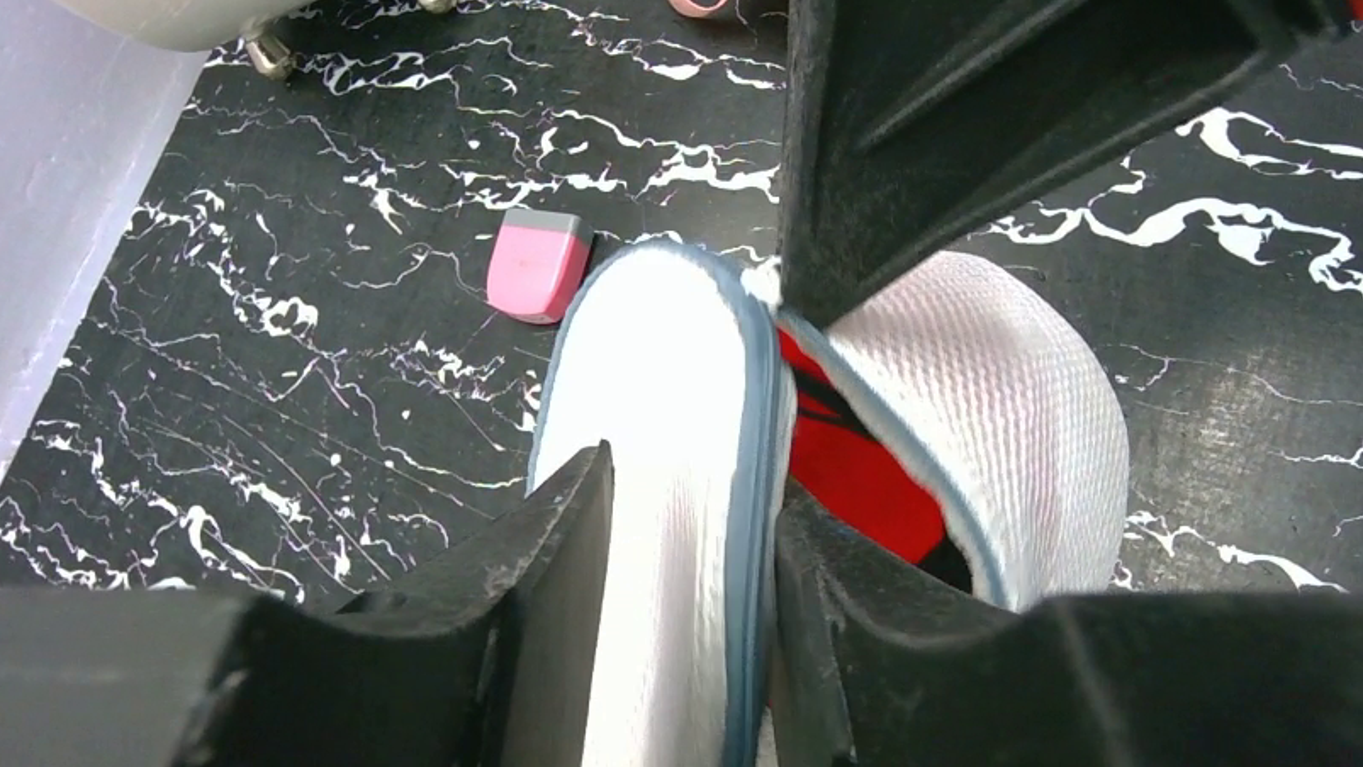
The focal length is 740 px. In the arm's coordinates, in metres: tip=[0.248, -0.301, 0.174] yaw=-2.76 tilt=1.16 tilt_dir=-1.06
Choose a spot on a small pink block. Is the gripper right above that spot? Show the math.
Small pink block: pixel (538, 258)
Going straight down, the gripper lands at: (678, 472)
Error right in the picture ~ -0.117 m
Error up in the picture ~ 0.127 m
Picture right, in the arm's axes = (cos(yaw), sin(yaw)) = (cos(-2.76), sin(-2.76)) = (-0.928, -0.372)
Picture up, in the arm's axes = (-sin(yaw), cos(yaw)) = (0.372, -0.928)
Move = error right * picture right + error up * picture up = -0.117 * (-0.928, -0.372) + 0.127 * (0.372, -0.928) = (0.156, -0.074) m
New position = tip + move = (0.248, -0.301) + (0.156, -0.074) = (0.404, -0.375) m
Length of the move = sqrt(0.156**2 + (-0.074)**2) = 0.173 m
Lined up (within 0.02 m)? 0.173 >= 0.02, so no
